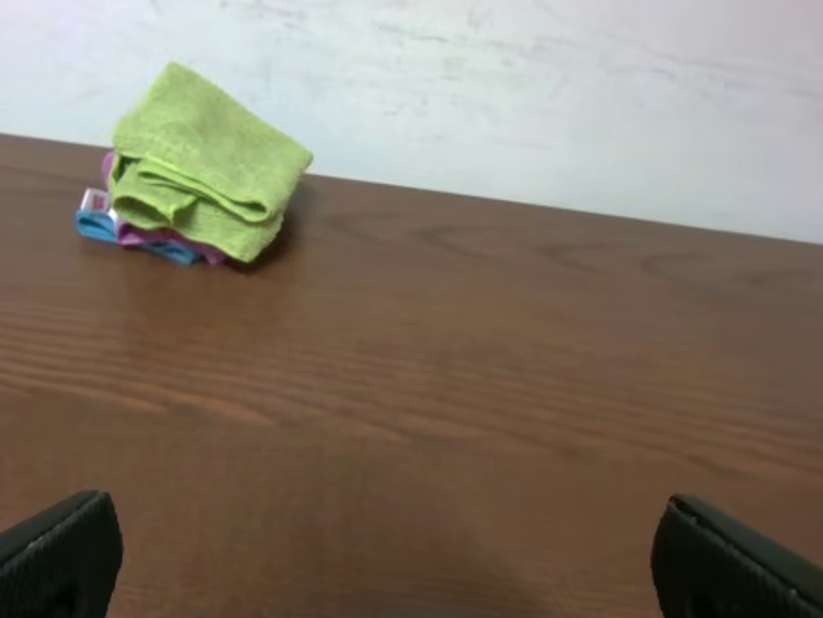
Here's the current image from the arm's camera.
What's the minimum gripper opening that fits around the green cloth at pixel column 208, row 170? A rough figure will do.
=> Approx. 5in
